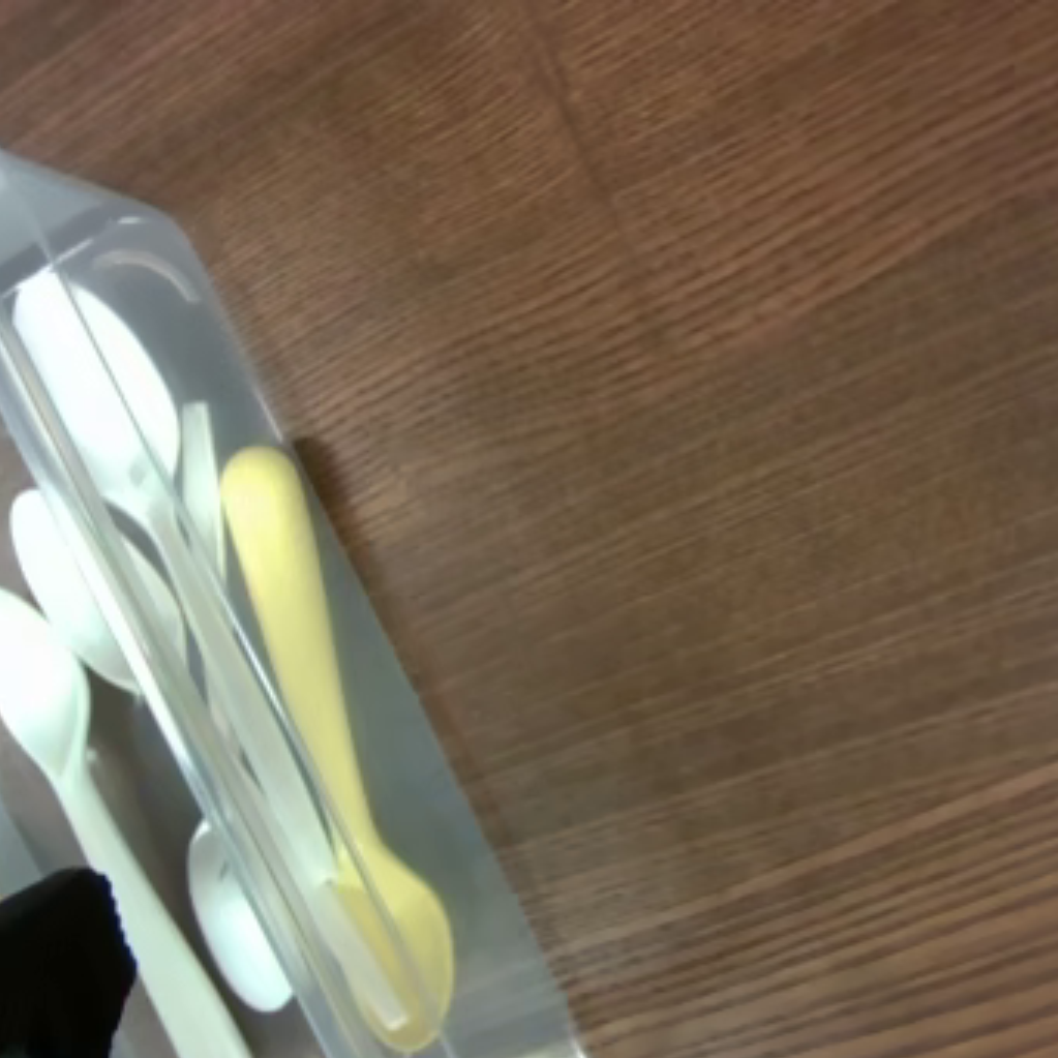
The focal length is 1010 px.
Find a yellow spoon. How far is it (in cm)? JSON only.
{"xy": [268, 516], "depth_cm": 24.8}
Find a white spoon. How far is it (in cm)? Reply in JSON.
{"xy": [35, 681], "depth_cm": 26.8}
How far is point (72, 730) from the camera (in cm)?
27.0
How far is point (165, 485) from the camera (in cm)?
25.1
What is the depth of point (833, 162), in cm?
22.6
